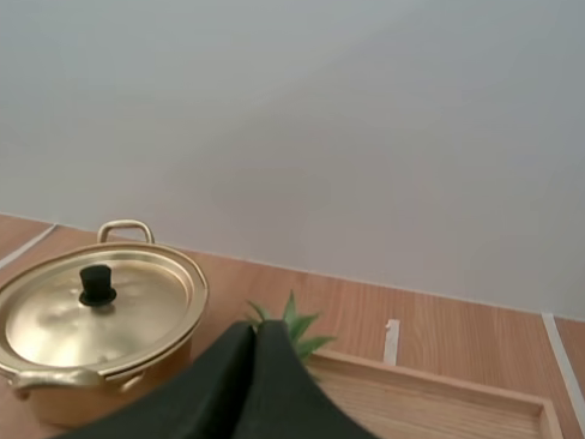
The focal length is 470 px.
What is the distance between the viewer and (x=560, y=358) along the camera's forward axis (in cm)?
47.3

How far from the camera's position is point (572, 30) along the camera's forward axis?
1.235 ft

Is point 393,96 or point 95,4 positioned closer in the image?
point 393,96

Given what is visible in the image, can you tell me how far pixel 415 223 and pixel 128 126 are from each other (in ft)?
1.105

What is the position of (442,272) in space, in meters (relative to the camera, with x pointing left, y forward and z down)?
(-0.165, 0.506, 0.059)

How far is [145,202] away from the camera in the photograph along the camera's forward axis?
0.573 meters

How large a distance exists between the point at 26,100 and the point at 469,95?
495 millimetres

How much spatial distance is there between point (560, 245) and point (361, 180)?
0.690 feet

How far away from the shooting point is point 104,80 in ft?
1.700

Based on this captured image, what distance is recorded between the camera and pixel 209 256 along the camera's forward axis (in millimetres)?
579

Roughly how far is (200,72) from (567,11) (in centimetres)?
34.1

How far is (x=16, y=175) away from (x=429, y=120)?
1.698 ft

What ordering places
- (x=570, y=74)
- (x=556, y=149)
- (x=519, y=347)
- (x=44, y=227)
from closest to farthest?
1. (x=570, y=74)
2. (x=556, y=149)
3. (x=519, y=347)
4. (x=44, y=227)

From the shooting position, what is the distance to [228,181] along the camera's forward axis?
530 mm

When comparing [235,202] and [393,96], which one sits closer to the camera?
[393,96]

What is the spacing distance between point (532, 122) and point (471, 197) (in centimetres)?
8.9

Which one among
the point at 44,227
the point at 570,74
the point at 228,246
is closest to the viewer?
the point at 570,74

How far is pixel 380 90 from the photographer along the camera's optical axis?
0.441 m

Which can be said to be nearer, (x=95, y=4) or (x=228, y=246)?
(x=95, y=4)

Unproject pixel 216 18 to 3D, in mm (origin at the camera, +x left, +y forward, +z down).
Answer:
(74, 455, -196)

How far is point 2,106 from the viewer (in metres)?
0.570

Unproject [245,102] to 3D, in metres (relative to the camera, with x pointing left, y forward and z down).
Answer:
(0.049, 0.484, -0.121)

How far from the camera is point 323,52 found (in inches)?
17.36
